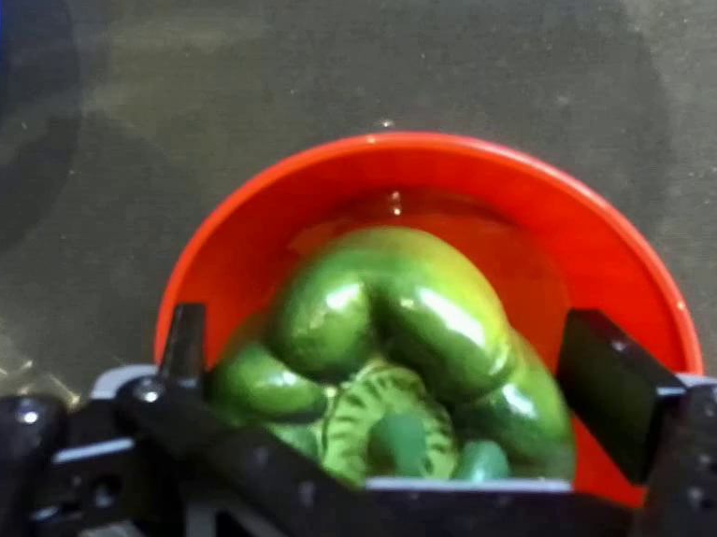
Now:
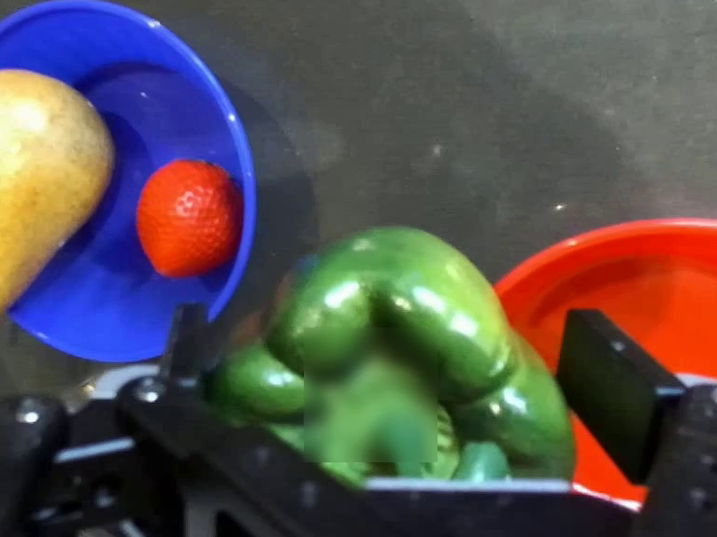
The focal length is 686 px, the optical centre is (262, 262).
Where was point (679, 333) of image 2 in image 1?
hidden
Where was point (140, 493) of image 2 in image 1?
on the gripper
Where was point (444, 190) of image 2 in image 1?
[228, 76]
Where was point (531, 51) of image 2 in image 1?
out of view
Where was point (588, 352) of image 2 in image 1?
on the gripper
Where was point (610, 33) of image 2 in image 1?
out of view
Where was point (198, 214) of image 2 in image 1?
out of view
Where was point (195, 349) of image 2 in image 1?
on the gripper
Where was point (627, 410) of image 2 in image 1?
on the gripper
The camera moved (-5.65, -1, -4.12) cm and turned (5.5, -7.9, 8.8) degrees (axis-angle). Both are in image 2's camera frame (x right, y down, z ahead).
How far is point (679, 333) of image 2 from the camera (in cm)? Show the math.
Same point in image 1: hidden, so can't triangulate
Depth by eye ≈ 24.1 cm
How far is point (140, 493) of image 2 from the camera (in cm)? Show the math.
Same point in image 1: it moves with the camera, so can't triangulate
Depth by eye ≈ 11.6 cm
